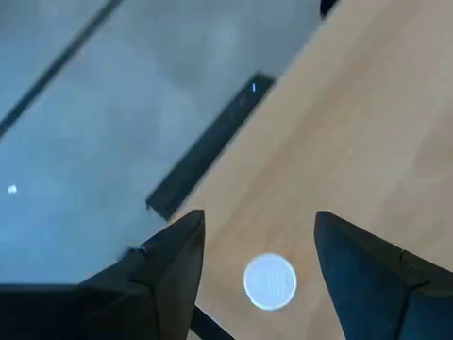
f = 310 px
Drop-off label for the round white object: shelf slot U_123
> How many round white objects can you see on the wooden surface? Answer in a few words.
Just one.
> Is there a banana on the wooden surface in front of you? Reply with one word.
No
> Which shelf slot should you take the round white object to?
The round white object should go to shelf slot U_123.
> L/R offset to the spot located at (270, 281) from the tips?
right: 0.6 cm
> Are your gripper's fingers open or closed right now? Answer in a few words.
They are open.
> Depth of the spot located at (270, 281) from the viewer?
15.5 cm
